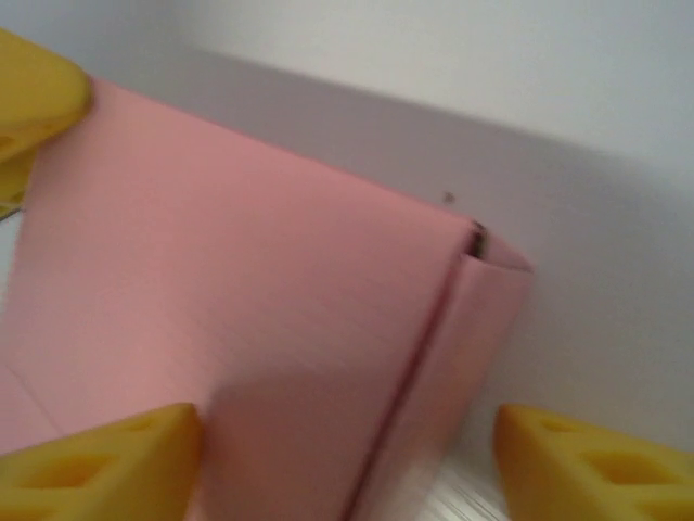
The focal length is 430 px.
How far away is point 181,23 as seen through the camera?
17.2cm

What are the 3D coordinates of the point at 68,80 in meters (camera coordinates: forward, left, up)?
(0.122, 0.082, 0.052)

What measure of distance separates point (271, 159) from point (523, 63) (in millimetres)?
63

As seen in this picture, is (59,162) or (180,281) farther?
(59,162)

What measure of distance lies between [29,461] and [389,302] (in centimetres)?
6.3

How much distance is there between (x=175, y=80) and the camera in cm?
17.1

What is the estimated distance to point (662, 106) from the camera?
0.276 ft

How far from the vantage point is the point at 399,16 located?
0.118 metres

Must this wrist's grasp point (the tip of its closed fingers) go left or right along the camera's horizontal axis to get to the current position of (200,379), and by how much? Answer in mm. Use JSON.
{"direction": "left", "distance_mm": 35}

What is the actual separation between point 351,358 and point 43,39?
0.282 meters

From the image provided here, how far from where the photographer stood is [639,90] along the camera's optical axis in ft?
0.283

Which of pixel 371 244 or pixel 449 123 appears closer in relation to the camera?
pixel 371 244

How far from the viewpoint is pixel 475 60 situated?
0.105m

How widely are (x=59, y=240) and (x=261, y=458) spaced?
9.7cm

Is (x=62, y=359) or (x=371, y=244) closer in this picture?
(x=371, y=244)

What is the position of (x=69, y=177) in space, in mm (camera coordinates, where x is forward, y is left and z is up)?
(129, 86, 25)

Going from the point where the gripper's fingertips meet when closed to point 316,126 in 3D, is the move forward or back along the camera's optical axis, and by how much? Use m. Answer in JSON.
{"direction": "forward", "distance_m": 0.037}

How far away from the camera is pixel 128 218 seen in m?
0.111

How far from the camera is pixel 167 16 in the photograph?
178 mm

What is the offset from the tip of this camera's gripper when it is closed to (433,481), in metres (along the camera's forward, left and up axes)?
(0.008, -0.019, -0.018)

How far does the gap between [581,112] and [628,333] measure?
0.048 metres

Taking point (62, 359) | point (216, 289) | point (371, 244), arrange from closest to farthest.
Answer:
point (371, 244)
point (216, 289)
point (62, 359)

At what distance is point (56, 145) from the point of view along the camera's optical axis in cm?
13.5

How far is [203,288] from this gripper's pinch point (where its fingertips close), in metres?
0.045

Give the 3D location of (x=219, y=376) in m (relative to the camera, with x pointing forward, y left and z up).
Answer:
(0.093, 0.029, -0.026)

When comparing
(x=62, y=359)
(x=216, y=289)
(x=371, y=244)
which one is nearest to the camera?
(x=371, y=244)
